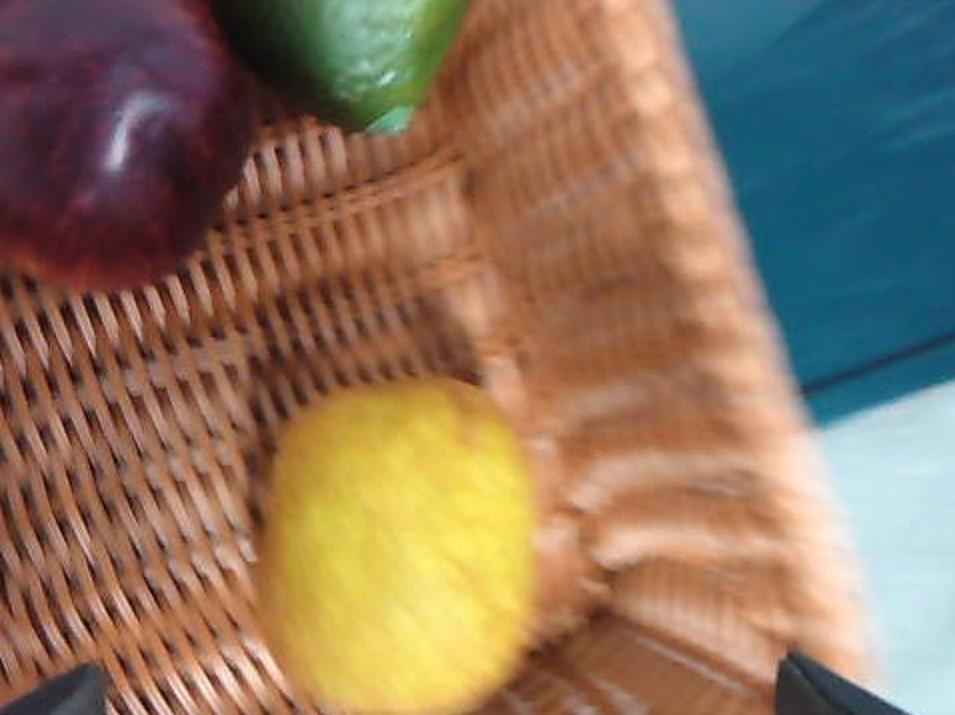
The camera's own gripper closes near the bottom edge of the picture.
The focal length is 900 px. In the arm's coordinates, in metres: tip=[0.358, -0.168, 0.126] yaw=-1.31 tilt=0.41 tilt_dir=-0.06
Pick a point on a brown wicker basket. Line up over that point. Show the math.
Brown wicker basket: at (32, 460)
Going straight down, the gripper lands at: (419, 635)
Gap right in the image ≈ -0.081 m
Gap up in the image ≈ 0.034 m
Image right, in the arm's axes = (cos(yaw), sin(yaw)) = (cos(-1.31), sin(-1.31)) = (0.258, -0.966)
Image up, in the arm's axes = (-sin(yaw), cos(yaw)) = (0.966, 0.258)
Move = gap right × image right + gap up × image up = -0.081 × (0.258, -0.966) + 0.034 × (0.966, 0.258) = (0.012, 0.087) m
New position = tip + move = (0.358, -0.168) + (0.012, 0.087) = (0.370, -0.081) m
Length of the move = √(0.012² + 0.087²) = 0.088 m
Already lined up (within 0.02 m)? 0.088 ≥ 0.02, so no
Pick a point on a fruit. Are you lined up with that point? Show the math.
Fruit: at (396, 544)
Going straight down, the gripper lands at: (419, 635)
Gap right in the image ≈ -0.004 m
Gap up in the image ≈ 0.017 m
Image right, in the arm's axes = (cos(yaw), sin(yaw)) = (cos(-1.31), sin(-1.31)) = (0.258, -0.966)
Image up, in the arm's axes = (-sin(yaw), cos(yaw)) = (0.966, 0.258)
Move = gap right × image right + gap up × image up = -0.004 × (0.258, -0.966) + 0.017 × (0.966, 0.258) = (0.015, 0.008) m
New position = tip + move = (0.358, -0.168) + (0.015, 0.008) = (0.373, -0.160) m
Length of the move = √(0.015² + 0.008²) = 0.017 m
Lined up (within 0.02 m)? 0.017 < 0.02, so yes
